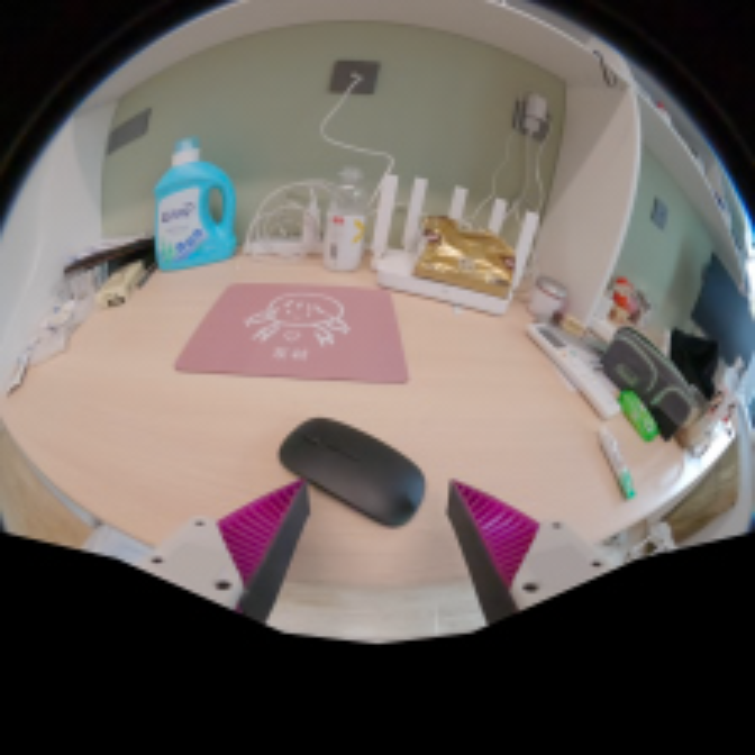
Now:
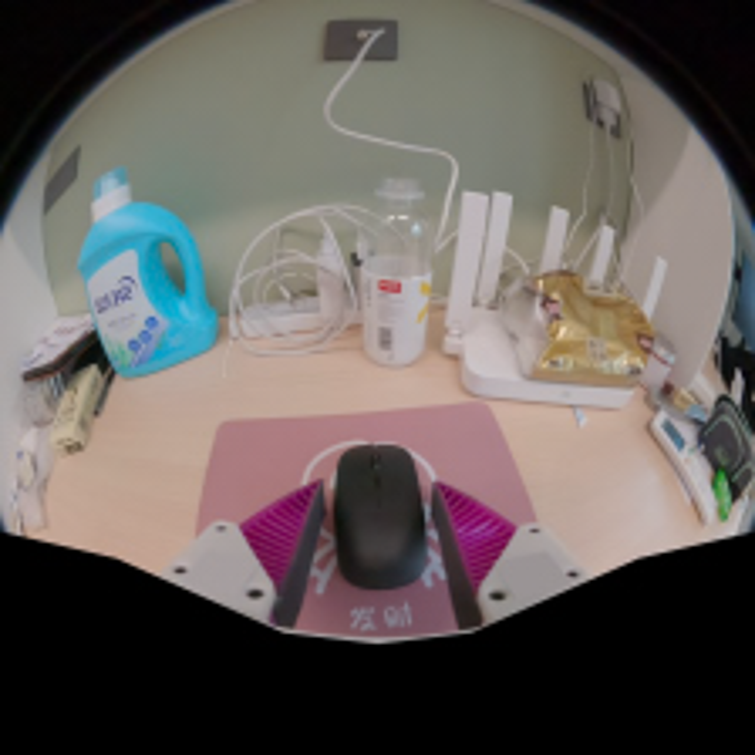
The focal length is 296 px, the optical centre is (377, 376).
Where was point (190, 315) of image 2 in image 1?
[222, 233]
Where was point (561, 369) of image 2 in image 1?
[436, 270]
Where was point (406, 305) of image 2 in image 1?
[346, 231]
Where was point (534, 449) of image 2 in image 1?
[412, 313]
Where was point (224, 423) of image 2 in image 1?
[232, 285]
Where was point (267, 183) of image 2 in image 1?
[284, 164]
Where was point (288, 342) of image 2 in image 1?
[279, 258]
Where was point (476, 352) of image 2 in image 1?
[388, 264]
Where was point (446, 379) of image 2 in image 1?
[368, 280]
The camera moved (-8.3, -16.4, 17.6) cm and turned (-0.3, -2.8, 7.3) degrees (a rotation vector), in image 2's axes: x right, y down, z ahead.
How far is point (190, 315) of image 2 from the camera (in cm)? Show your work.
In image 1: (222, 233)
Lens distortion: too large to triangulate
Depth by eye: about 30.3 cm
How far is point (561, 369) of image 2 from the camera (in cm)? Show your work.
In image 1: (436, 270)
Lens distortion: too large to triangulate
Depth by eye: about 23.5 cm
